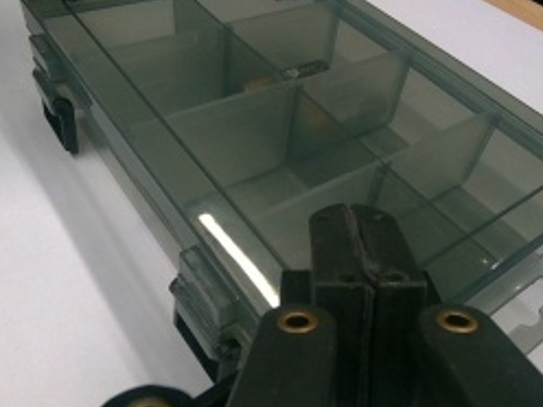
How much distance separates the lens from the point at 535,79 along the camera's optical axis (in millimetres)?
279

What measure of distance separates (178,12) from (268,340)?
20.7cm

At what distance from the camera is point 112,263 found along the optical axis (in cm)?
16.7

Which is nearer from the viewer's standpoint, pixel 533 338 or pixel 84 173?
pixel 533 338

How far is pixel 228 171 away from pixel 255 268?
3.07 inches

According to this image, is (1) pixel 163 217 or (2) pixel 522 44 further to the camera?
(2) pixel 522 44

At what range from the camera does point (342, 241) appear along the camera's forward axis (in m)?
0.09

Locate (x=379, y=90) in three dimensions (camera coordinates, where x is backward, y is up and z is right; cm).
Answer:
(-20.7, 4.9, 4.8)

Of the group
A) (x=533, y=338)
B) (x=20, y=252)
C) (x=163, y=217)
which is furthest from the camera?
(x=20, y=252)

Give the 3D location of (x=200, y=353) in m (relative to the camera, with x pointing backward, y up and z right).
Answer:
(-0.133, -0.042, -0.020)

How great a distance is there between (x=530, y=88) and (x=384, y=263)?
244 millimetres

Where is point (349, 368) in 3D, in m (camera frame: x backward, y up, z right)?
(-0.078, -0.028, 0.013)

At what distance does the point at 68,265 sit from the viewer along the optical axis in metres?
0.17

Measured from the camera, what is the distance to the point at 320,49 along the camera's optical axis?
9.41 inches

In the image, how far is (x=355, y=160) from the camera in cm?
16.4

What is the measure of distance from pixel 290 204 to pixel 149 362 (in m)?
0.07

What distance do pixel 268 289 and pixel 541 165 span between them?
0.396 ft

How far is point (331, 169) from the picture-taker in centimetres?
18.2

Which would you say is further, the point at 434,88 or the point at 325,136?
the point at 434,88

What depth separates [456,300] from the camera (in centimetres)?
9.3

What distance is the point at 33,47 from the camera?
0.612ft

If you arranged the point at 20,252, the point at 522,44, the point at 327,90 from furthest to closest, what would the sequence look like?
1. the point at 522,44
2. the point at 327,90
3. the point at 20,252

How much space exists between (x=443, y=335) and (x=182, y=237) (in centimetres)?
8.0
